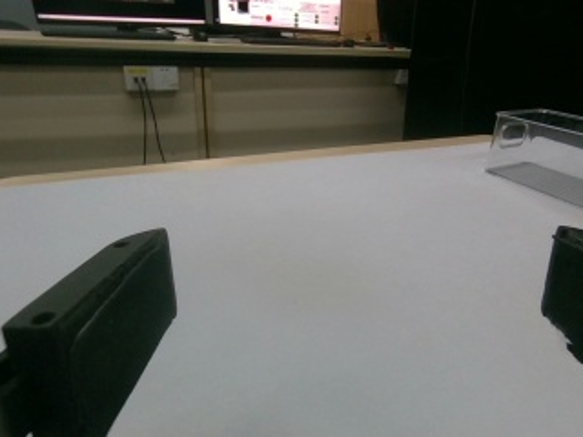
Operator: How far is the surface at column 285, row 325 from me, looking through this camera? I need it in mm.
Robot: 229 mm.
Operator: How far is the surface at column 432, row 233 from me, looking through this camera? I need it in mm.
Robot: 334 mm.
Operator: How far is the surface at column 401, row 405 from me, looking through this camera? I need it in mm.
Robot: 181 mm.
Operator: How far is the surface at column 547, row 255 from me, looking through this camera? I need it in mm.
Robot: 304 mm.
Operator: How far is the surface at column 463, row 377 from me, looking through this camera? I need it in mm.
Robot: 194 mm.
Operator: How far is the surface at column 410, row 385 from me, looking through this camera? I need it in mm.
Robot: 191 mm.
